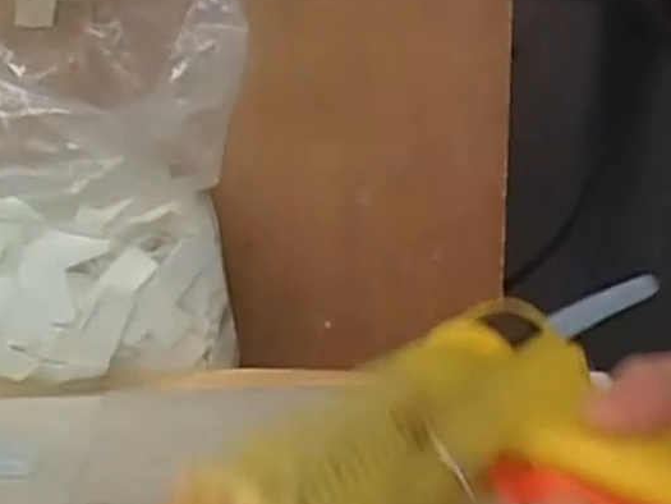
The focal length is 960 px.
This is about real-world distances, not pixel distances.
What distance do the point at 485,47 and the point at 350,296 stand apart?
0.173m

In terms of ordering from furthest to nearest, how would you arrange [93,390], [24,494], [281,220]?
1. [281,220]
2. [93,390]
3. [24,494]

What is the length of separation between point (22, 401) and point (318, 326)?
0.188m

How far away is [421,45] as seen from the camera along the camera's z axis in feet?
1.857

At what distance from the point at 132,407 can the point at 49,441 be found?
4.1 centimetres

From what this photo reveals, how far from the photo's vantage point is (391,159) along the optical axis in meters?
0.544

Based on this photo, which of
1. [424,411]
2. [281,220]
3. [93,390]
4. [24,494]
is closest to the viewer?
[424,411]

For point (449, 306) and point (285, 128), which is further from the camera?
point (449, 306)

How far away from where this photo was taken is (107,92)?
0.514m

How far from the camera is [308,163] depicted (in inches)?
21.23

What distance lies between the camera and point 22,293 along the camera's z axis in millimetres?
455

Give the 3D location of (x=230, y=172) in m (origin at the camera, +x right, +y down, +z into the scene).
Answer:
(-0.058, -0.044, 0.535)

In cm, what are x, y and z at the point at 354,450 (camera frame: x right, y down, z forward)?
(0.5, 4.9, 24.0)

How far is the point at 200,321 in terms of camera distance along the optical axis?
0.510 metres

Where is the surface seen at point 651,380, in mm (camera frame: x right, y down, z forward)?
(93, 38, 282)

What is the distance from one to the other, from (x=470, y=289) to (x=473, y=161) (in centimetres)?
8.9

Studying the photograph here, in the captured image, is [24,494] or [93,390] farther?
[93,390]

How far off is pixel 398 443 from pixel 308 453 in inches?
0.98

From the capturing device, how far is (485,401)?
0.903 feet

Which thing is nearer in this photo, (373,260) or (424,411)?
(424,411)

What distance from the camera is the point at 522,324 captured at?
0.326 metres

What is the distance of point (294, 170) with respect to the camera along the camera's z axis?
0.542m

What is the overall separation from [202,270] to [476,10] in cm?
22.9
